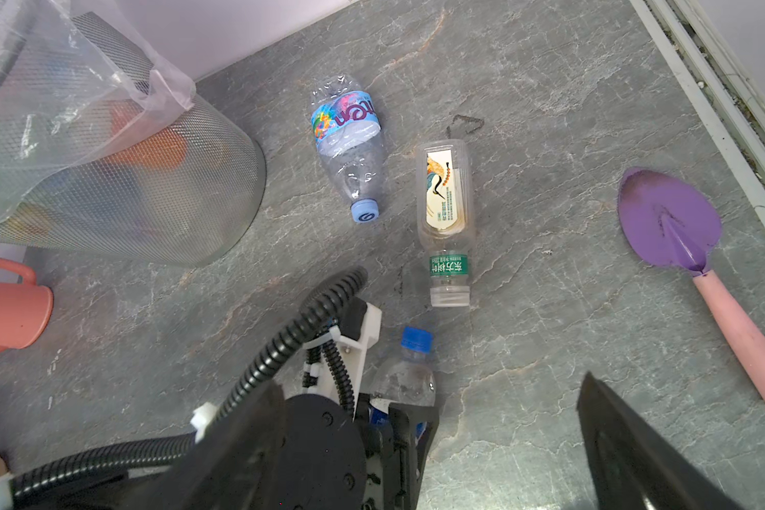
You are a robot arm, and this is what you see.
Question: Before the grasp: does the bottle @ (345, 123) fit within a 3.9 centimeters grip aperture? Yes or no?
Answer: No

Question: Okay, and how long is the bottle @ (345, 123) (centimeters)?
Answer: 19.5 centimeters

